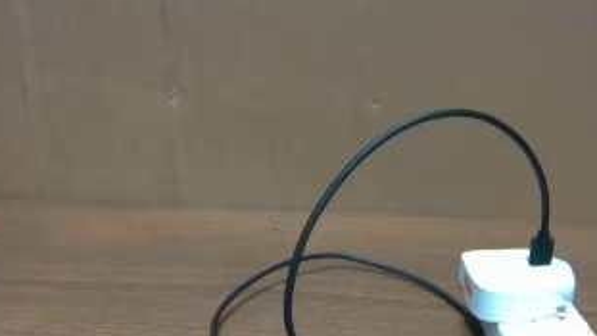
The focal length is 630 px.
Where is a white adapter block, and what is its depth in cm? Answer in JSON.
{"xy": [513, 288], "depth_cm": 39.7}
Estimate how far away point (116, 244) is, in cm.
56.1
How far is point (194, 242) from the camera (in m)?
0.56
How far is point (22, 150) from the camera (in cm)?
63.7
